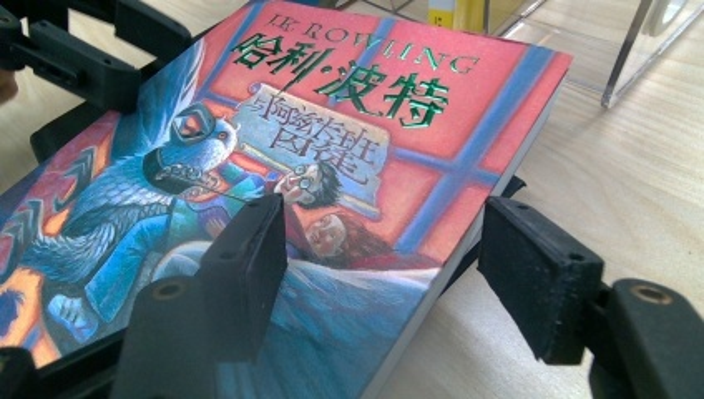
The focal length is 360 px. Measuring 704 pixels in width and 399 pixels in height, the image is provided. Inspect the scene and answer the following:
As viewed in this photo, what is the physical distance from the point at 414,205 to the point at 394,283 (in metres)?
0.022

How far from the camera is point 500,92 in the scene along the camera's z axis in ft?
0.386

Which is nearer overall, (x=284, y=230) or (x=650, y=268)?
(x=284, y=230)

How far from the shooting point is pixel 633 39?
0.143 metres

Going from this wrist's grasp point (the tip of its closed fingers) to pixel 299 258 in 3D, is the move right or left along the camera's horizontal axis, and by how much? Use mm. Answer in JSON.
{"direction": "left", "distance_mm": 23}

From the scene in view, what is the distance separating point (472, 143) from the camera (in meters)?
0.106

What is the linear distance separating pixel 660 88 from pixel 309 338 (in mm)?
219

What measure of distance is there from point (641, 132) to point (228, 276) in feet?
0.668

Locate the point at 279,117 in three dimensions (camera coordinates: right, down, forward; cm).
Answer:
(-2.8, -3.1, 13.9)

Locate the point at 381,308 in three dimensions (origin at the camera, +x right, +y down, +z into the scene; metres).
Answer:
(0.007, 0.026, 0.086)

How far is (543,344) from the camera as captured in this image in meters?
0.072

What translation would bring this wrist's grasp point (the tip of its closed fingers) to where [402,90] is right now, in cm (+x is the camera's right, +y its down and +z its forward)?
(1.0, -4.6, 1.9)

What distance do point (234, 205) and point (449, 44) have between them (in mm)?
103

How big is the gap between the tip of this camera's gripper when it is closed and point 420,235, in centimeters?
2.1

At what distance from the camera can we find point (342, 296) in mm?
89

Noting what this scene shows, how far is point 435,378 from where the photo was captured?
13.5cm

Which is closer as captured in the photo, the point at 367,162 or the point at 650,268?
the point at 367,162

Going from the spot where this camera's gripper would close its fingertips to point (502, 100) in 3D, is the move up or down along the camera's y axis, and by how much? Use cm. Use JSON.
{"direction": "up", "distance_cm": 3.8}

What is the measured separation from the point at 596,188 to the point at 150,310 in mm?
181

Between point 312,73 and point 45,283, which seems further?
point 312,73

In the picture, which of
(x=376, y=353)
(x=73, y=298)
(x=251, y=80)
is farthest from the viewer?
(x=251, y=80)

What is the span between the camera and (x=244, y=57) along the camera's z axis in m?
0.172

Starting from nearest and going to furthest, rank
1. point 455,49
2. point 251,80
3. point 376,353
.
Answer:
point 376,353
point 455,49
point 251,80

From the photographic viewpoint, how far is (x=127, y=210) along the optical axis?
12.4 cm

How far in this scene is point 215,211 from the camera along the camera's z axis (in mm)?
113

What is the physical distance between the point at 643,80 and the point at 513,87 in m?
0.130

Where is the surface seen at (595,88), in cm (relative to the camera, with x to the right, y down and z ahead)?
(13.3, -6.0, 19.5)
